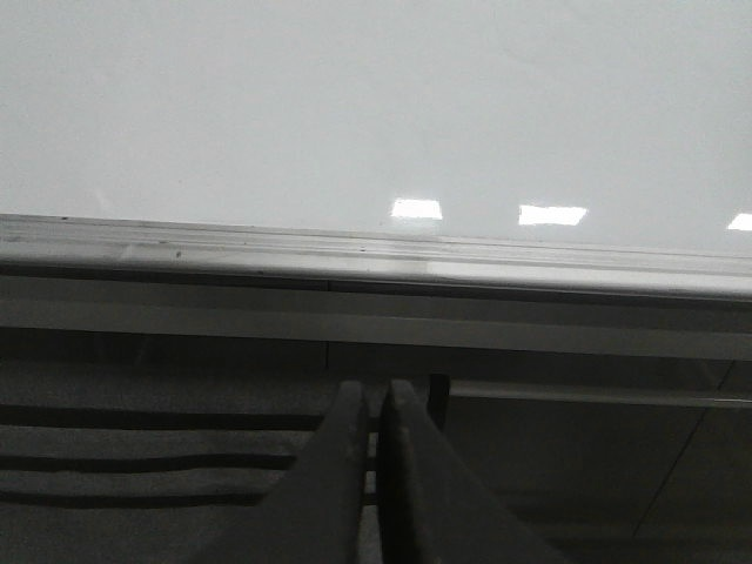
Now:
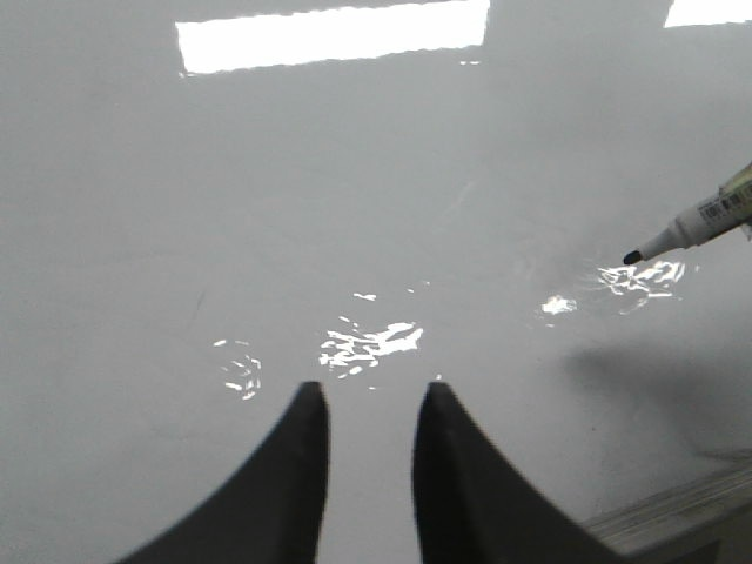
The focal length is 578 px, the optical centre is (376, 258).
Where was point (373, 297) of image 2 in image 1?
out of view
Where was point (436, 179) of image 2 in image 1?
out of view
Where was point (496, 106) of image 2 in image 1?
out of view
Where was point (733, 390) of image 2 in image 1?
out of view
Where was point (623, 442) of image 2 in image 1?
out of view
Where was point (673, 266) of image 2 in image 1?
out of view
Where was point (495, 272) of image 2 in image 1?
out of view
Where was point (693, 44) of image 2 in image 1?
out of view
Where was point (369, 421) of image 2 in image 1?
[698, 104]
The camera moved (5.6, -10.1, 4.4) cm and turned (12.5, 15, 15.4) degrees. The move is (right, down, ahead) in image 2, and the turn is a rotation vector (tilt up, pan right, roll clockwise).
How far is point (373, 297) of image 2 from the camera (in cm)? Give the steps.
In image 1: out of view, so can't triangulate
Depth by eye ≈ 25.6 cm
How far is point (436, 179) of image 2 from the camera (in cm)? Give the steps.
In image 1: out of view, so can't triangulate
Depth by eye ≈ 27.7 cm
